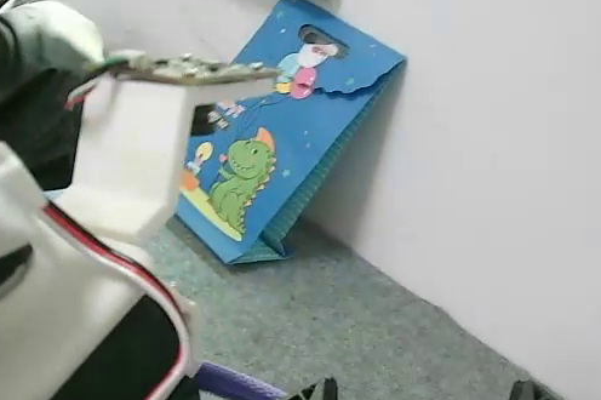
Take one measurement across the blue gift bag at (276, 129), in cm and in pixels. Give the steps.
Physical size ≈ 26.0 cm
Endpoints: (204, 244), (344, 22)
Size in pixels = √((344 − 204)² + (244 − 22)²) = 262 px
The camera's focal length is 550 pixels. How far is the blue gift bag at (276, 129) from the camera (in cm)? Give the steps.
Depth = focal length × physical size / size in pixels = 550 × 26.0 / 262 = 54.6 cm
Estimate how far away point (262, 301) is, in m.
0.505
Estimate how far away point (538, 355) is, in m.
0.494
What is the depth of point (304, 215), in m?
0.646
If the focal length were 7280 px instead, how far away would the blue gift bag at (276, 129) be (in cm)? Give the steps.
Depth = focal length × physical size / size in pixels = 7280 × 26.0 / 262 = 722.4 cm
